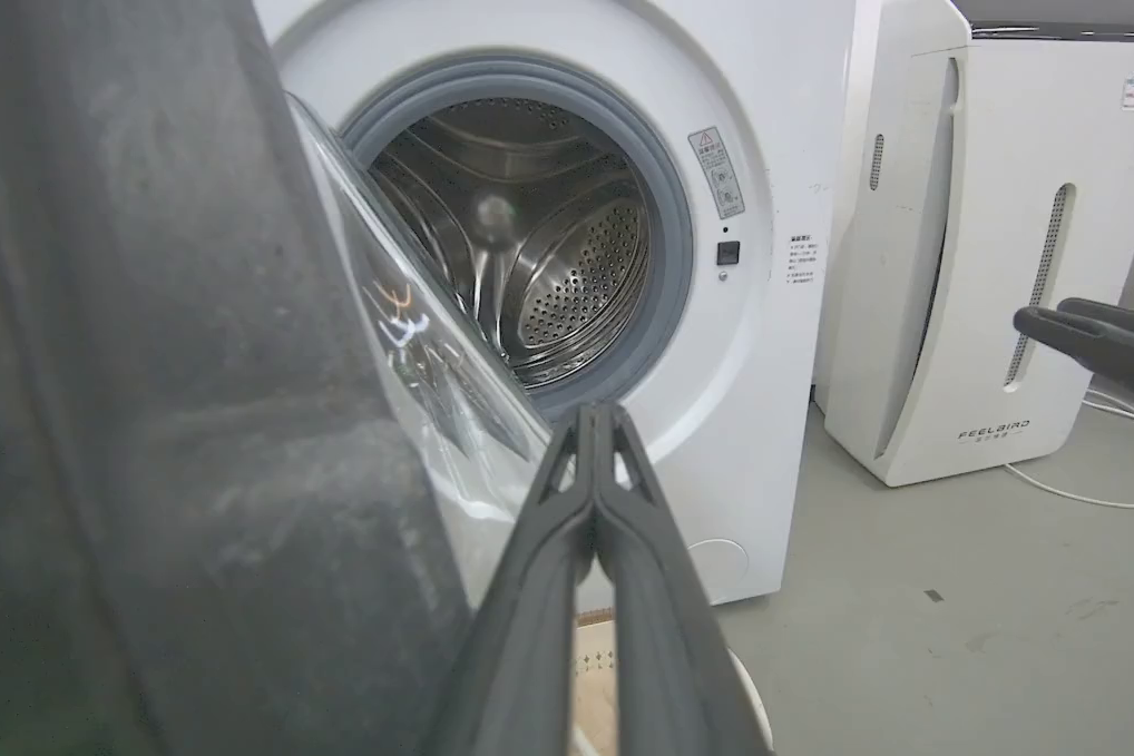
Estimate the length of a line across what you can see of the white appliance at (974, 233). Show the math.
Physical span ≈ 41.3 cm
Edges: (855, 210), (1128, 264)
Span in the image = sqrt((1128 - 855)^2 + (264 - 210)^2) = 278 px
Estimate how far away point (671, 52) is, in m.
0.430
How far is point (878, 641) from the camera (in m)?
0.670
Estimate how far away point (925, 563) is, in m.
0.782
